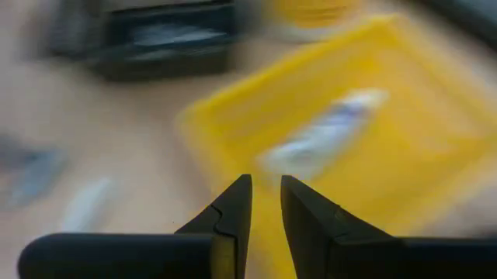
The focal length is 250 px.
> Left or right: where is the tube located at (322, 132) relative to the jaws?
Right.
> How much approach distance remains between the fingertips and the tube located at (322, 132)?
6.9 cm.
